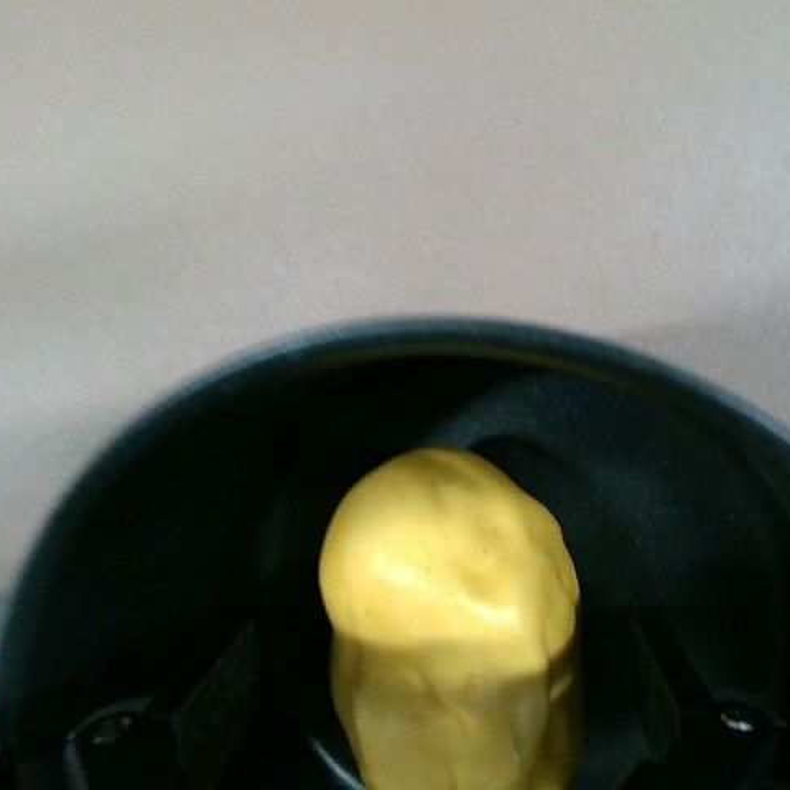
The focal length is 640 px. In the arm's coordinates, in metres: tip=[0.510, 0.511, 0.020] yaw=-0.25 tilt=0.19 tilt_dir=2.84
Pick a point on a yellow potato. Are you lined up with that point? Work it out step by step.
Yellow potato: at (448, 611)
Where the gripper would land: (446, 629)
Offset right in the image ≈ 0.008 m
Offset up in the image ≈ 0.020 m
Image right, in the arm's axes = (cos(yaw), sin(yaw)) = (cos(-0.25), sin(-0.25)) = (0.969, -0.247)
Image up, in the arm's axes = (-sin(yaw), cos(yaw)) = (0.247, 0.969)
Move = offset right * image right + offset up * image up = 0.008 * (0.969, -0.247) + 0.020 * (0.247, 0.969) = (0.013, 0.017) m
Goal = tip + move = (0.510, 0.511) + (0.013, 0.017) = (0.523, 0.528) m
Distance to move = sqrt(0.013^2 + 0.017^2) = 0.021 m
Lined up (within 0.02 m)? 0.021 >= 0.02, so no
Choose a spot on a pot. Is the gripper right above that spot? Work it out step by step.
Pot: at (451, 336)
Where the gripper would land: (446, 629)
Offset right in the image ≈ 0.020 m
Offset up in the image ≈ 0.075 m
Image right, in the arm's axes = (cos(yaw), sin(yaw)) = (cos(-0.25), sin(-0.25)) = (0.969, -0.247)
Image up, in the arm's axes = (-sin(yaw), cos(yaw)) = (0.247, 0.969)
Move = offset right * image right + offset up * image up = 0.020 * (0.969, -0.247) + 0.075 * (0.247, 0.969) = (0.038, 0.068) m
Goal = tip + move = (0.510, 0.511) + (0.038, 0.068) = (0.548, 0.579) m
Distance to move = sqrt(0.038^2 + 0.068^2) = 0.078 m
Lined up (within 0.02 m)? 0.078 >= 0.02, so no
